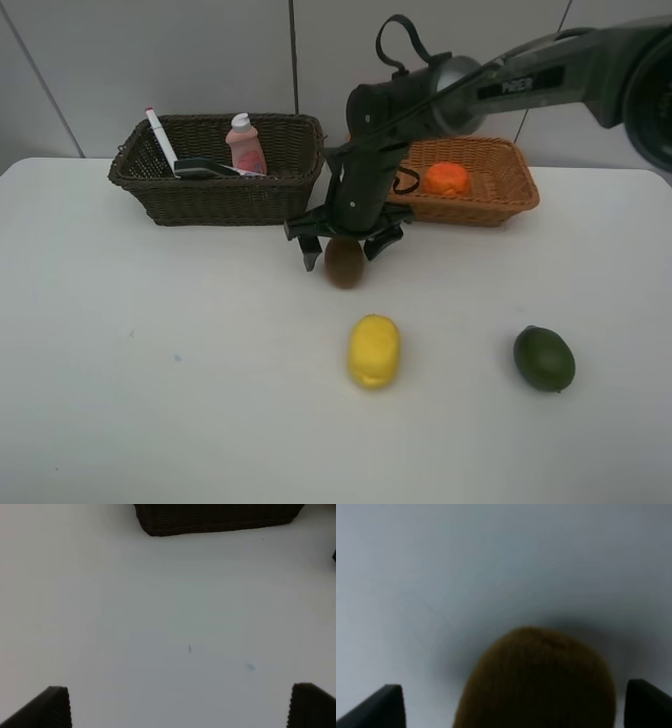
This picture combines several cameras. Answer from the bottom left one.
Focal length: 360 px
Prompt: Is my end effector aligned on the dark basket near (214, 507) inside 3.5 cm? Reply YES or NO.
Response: NO

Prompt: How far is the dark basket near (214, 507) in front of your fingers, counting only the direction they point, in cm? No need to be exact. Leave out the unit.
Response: 33

